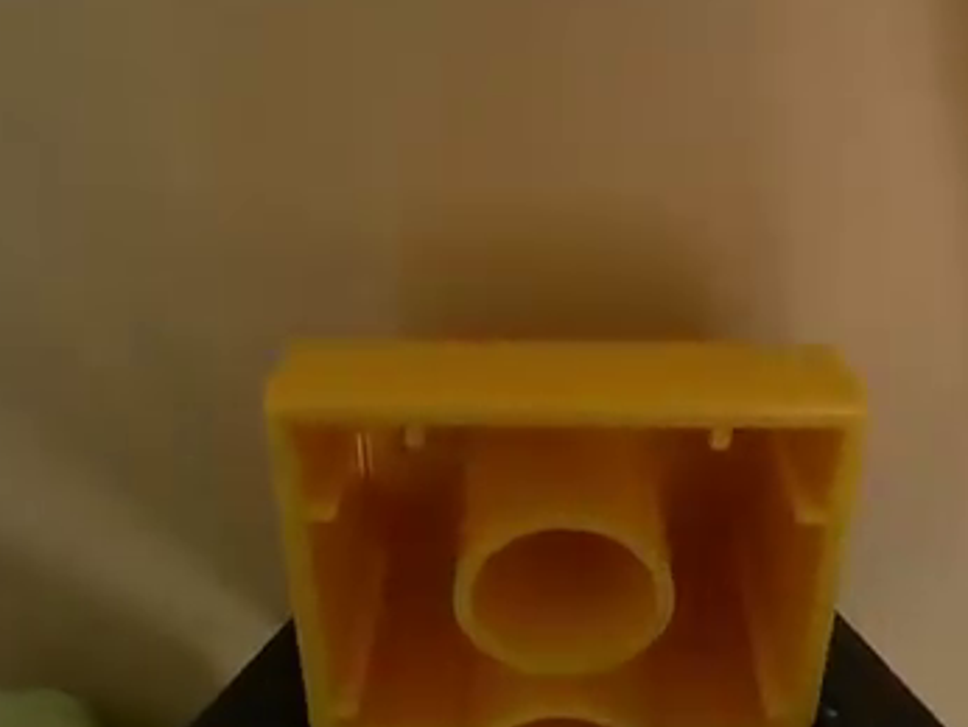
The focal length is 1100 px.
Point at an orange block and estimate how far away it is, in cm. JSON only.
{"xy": [566, 552], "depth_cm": 6.8}
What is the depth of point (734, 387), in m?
0.060
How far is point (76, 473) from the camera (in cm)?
9.1
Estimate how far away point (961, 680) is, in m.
0.101
